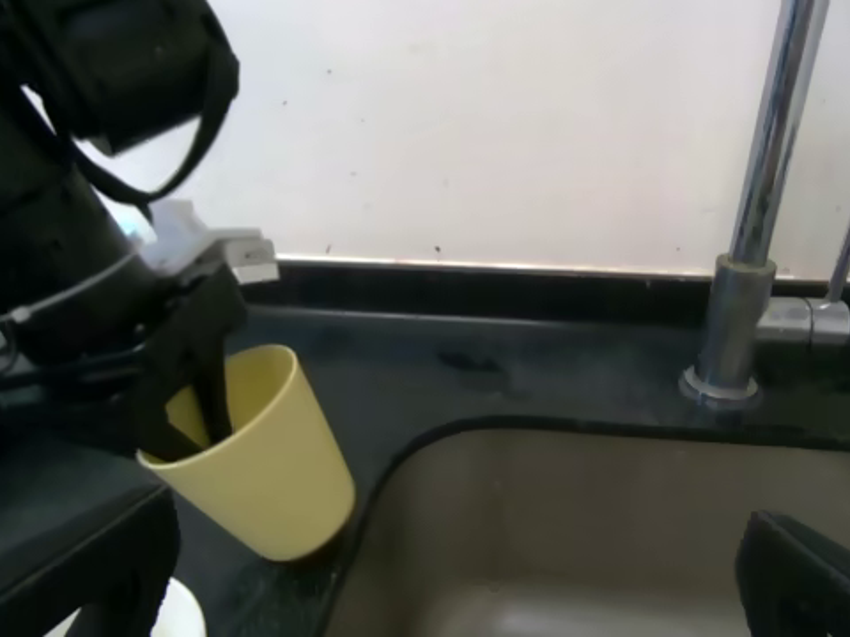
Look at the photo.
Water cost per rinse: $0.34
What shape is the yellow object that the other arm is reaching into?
It is a round, hollow cup shape that tapers toward its base.
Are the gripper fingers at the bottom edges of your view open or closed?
Open, spread wide apart
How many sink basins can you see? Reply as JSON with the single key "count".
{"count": 1}
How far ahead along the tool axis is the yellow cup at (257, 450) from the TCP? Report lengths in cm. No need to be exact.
Looking down the gripper's axis, the fingertips are behind the yellow cup at (257, 450) by 11 centimeters.
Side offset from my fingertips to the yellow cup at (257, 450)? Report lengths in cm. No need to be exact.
The lateral move that lines the hand up with the yellow cup at (257, 450) is 8 centimeters to the left.
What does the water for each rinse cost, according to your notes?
The water for each rinse costs $0.34.
